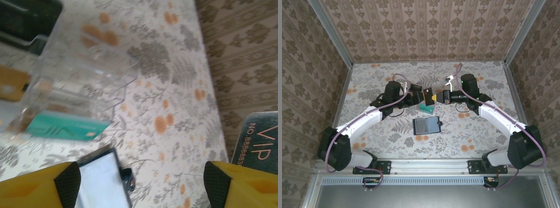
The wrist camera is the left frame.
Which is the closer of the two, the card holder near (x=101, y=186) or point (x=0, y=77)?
point (x=0, y=77)
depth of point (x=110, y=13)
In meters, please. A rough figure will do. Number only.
0.34
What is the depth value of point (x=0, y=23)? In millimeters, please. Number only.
137
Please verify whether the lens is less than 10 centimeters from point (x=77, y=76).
No.
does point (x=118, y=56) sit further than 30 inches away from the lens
No.
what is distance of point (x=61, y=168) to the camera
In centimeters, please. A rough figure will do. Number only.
8
